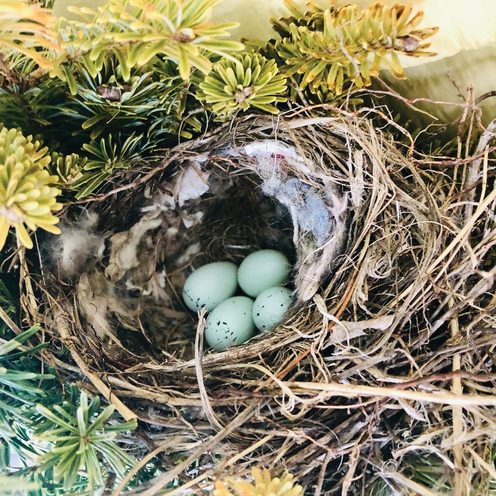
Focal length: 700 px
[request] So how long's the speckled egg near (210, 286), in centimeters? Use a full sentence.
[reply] The longest measurement of the speckled egg near (210, 286) is around 1.8 cm.
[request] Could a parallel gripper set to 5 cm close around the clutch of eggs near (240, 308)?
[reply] yep
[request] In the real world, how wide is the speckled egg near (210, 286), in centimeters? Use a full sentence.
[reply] The width across the speckled egg near (210, 286) works out to 1.2 cm.
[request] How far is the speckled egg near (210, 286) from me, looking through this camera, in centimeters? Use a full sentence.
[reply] Seen from the camera, the speckled egg near (210, 286) lies at a depth of 20.7 cm.
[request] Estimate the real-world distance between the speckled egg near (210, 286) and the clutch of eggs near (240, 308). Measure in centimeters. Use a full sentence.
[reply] The distance separating the speckled egg near (210, 286) and the clutch of eggs near (240, 308) is roughly 1.3 cm.
